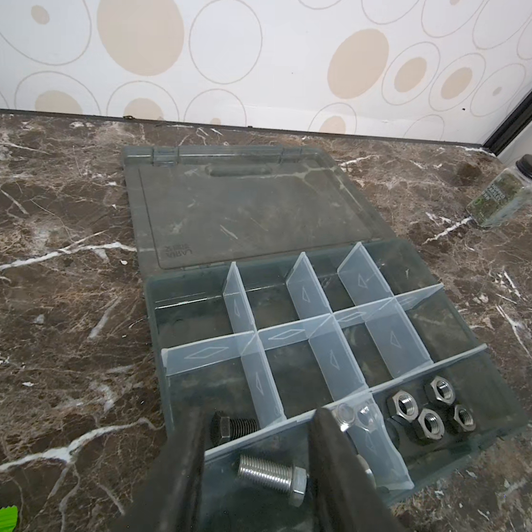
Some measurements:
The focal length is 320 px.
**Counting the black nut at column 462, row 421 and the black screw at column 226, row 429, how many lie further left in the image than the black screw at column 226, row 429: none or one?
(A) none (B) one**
(A) none

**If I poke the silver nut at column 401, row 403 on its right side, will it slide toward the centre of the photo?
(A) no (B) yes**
(B) yes

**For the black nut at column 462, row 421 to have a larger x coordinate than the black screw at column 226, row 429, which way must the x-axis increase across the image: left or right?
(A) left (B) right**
(B) right

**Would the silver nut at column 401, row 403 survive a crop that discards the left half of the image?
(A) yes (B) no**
(A) yes

